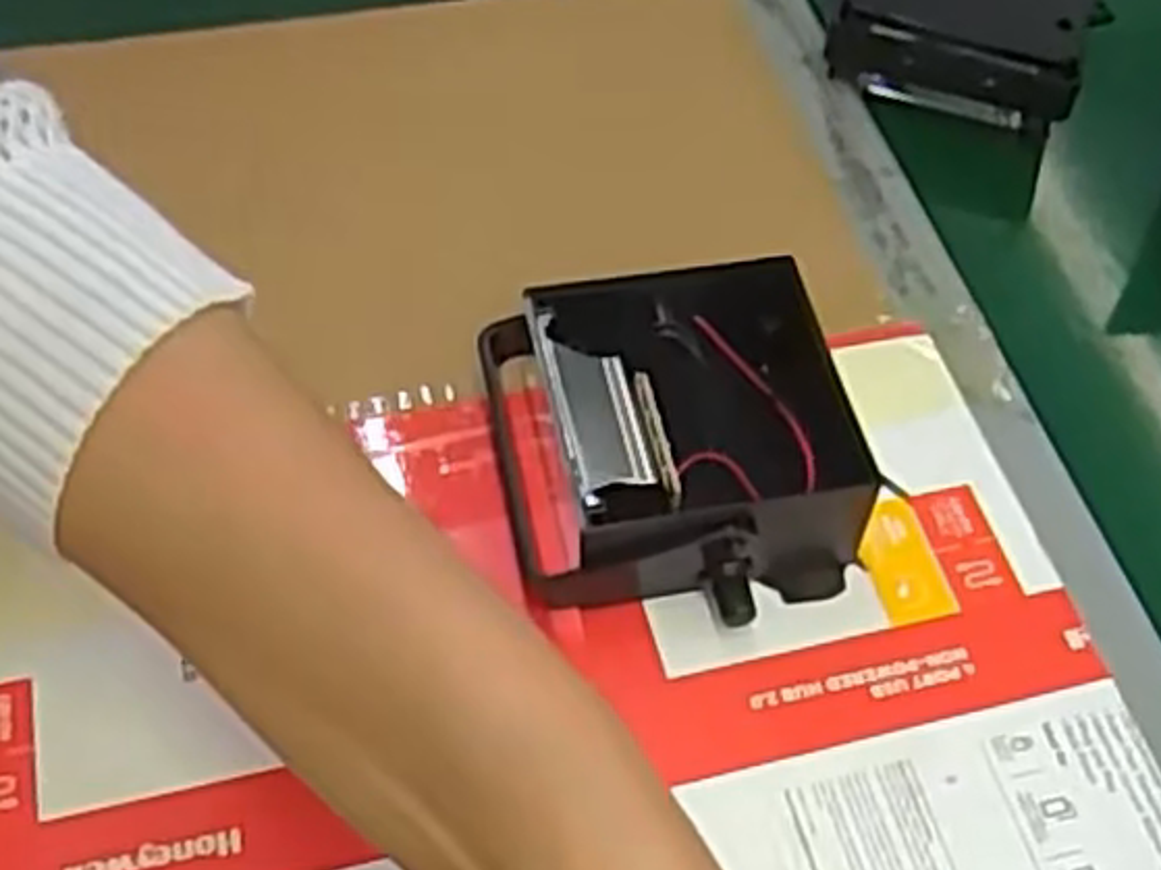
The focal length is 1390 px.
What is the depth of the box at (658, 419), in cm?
39.2
